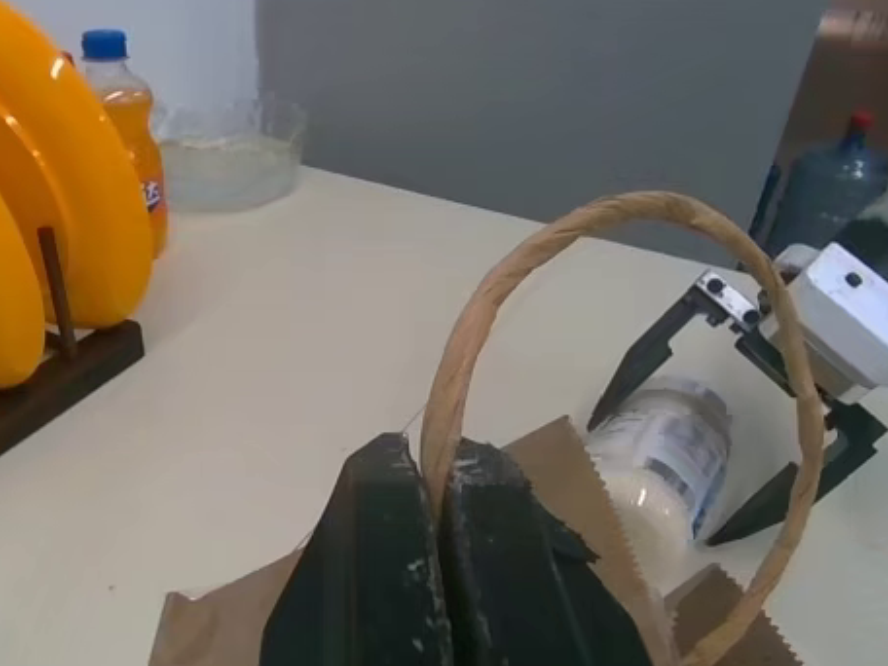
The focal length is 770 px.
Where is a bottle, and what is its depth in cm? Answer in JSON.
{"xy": [125, 92], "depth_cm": 49.7}
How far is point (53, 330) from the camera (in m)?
0.45
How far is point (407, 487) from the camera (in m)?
0.08
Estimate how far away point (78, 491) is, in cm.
37.4
